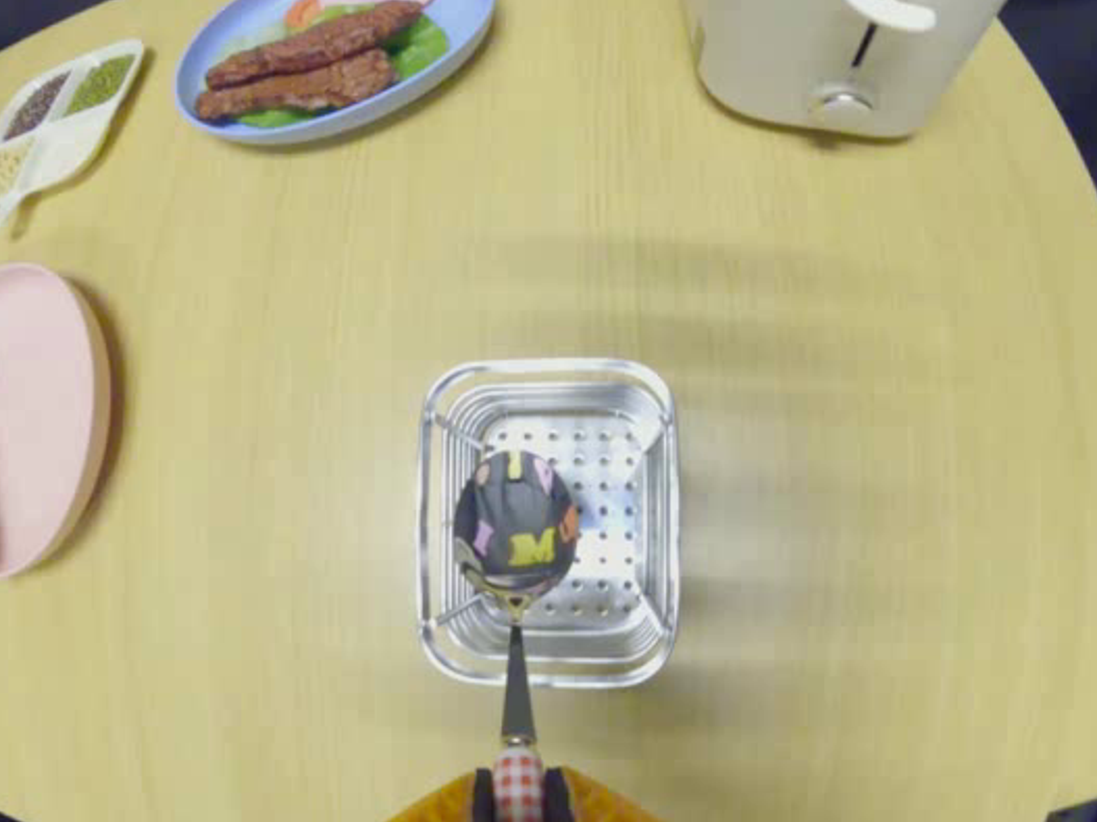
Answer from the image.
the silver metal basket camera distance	28 cm
